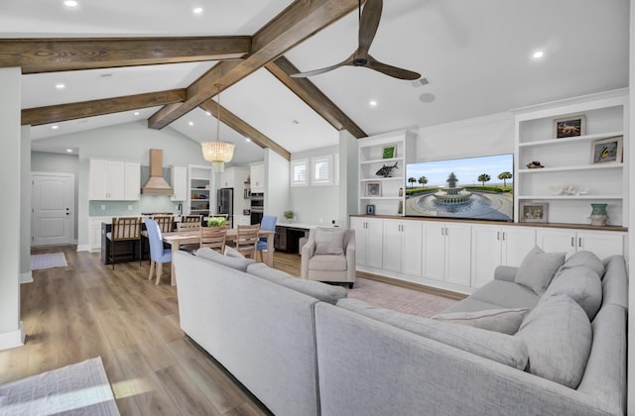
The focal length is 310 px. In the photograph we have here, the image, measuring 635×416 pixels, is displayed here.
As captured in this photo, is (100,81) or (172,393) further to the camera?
(100,81)

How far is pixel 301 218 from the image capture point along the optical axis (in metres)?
7.87

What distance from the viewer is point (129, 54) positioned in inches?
131

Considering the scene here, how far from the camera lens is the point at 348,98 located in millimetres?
5074

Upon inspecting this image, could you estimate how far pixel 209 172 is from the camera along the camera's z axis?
9.97m

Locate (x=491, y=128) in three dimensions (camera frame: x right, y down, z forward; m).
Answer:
(2.53, -1.16, 4.49)

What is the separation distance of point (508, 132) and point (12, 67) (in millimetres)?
5584

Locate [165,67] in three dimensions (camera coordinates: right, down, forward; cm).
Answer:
(-226, -208, 458)

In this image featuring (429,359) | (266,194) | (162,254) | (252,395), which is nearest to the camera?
(429,359)

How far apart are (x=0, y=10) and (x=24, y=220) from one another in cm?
370

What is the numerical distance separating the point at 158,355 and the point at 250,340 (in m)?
1.22

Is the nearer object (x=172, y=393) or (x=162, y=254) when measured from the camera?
(x=172, y=393)

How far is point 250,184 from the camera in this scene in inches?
360

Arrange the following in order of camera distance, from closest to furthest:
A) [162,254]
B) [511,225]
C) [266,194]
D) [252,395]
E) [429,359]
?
[429,359] → [252,395] → [511,225] → [162,254] → [266,194]

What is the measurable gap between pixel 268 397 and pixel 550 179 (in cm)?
430

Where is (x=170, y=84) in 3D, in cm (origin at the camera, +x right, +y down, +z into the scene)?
(-269, -226, 565)

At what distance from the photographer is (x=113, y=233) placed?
568 centimetres

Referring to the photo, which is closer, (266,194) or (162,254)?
(162,254)

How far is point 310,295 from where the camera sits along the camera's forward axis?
1671mm

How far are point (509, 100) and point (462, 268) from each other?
2.35 m

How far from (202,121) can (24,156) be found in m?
3.97

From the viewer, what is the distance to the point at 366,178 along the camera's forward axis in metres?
5.93

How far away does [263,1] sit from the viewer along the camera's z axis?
3.10 metres
